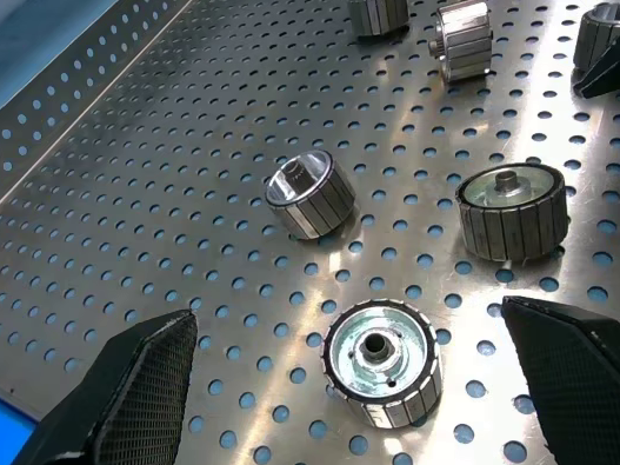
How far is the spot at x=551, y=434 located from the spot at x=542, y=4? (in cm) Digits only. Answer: 27.8
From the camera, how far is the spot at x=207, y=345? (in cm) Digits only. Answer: 19.9
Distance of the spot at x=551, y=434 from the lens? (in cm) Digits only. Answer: 8.5
